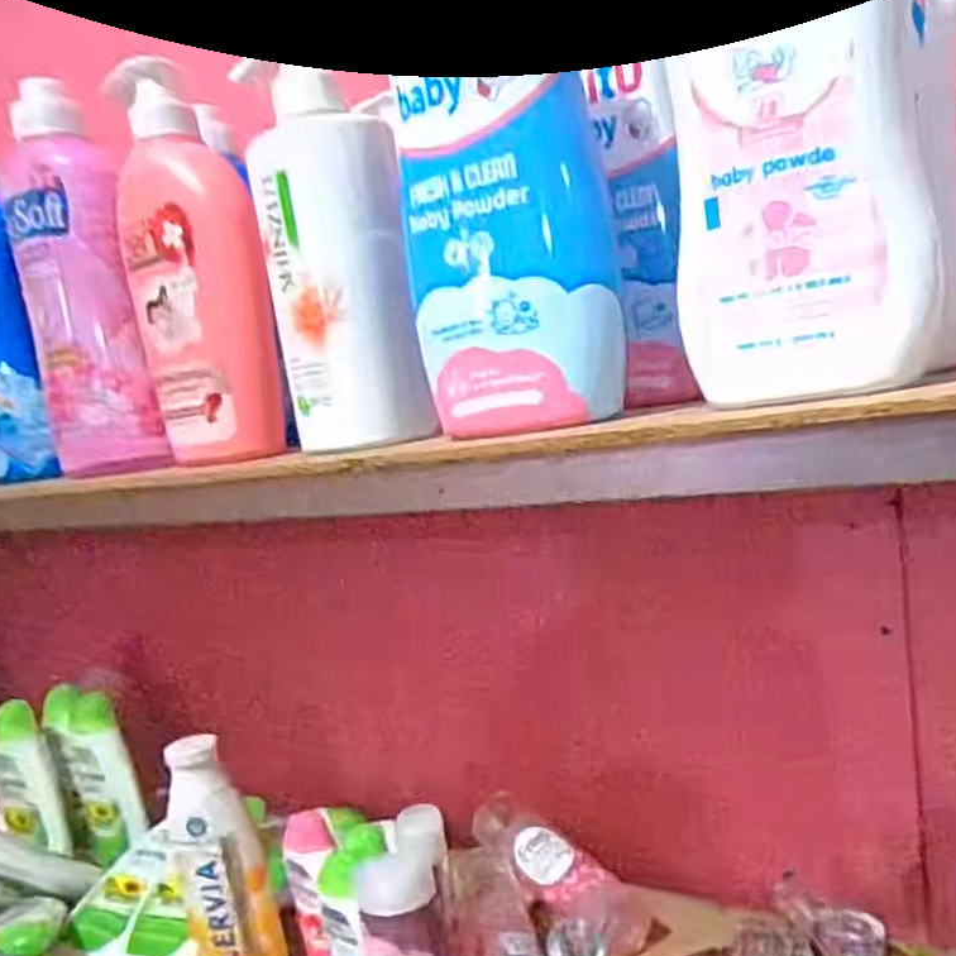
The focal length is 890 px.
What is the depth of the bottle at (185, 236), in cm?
50.3
